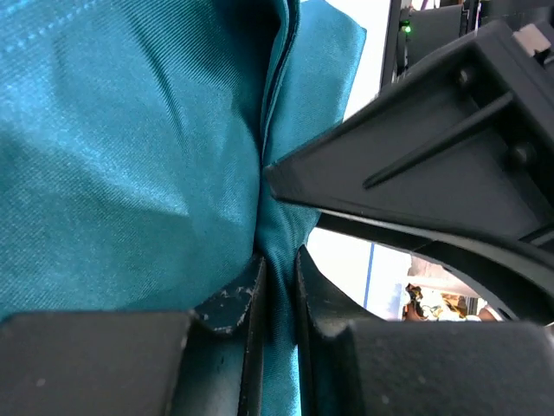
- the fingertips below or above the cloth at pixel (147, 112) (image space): below
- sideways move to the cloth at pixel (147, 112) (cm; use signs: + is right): -3.5
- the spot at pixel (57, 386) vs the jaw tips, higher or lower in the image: lower
